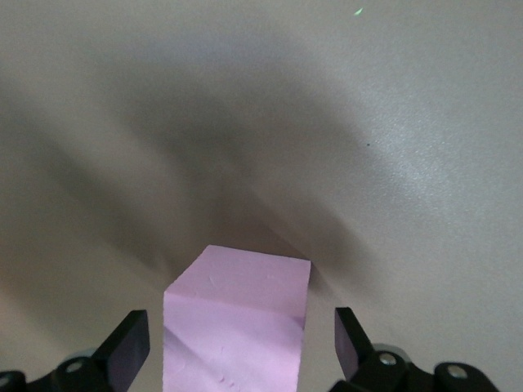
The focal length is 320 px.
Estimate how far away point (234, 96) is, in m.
0.17
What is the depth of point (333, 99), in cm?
15.9
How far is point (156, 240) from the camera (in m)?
0.20
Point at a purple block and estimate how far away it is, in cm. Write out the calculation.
Pixel: (234, 308)
Edge pixels: (164, 318), (304, 318)
Size in pixels = 304 - 164 = 140 px
Real size ≈ 5.9 cm
Distance = focal length * real size / size in pixels = 320 * 5.9 / 140 = 13.5 cm
